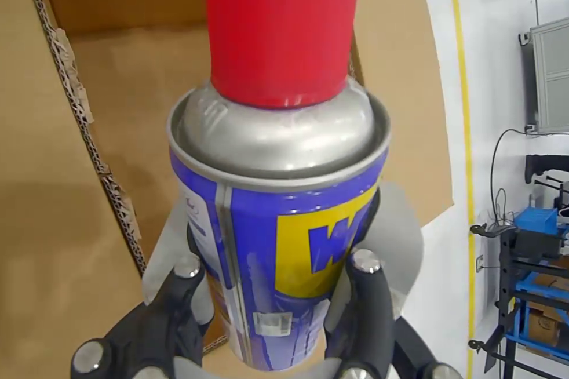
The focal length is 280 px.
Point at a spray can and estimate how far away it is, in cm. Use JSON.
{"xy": [278, 148], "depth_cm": 6.5}
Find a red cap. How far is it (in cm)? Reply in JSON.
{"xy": [278, 3], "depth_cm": 5.4}
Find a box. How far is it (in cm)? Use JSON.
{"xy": [32, 124], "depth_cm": 14.4}
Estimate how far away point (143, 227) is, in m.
0.318
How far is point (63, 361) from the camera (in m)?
0.161
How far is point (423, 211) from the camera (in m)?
0.317
